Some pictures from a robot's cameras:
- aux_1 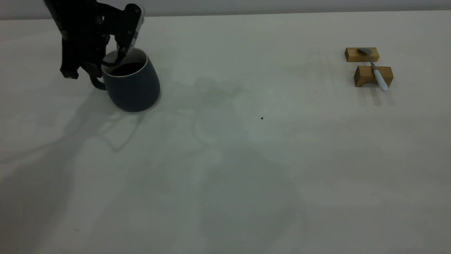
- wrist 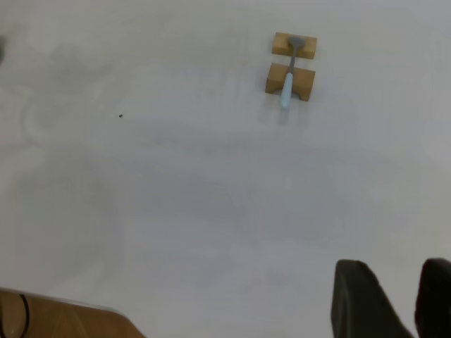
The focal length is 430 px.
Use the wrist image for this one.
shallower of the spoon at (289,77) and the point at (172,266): The point at (172,266)
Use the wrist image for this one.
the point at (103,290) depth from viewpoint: 17.8 inches
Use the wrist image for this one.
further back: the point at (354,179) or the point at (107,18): The point at (107,18)
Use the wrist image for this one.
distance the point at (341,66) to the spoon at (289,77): 4.3 inches
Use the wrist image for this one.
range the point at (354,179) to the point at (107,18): 17.0 inches
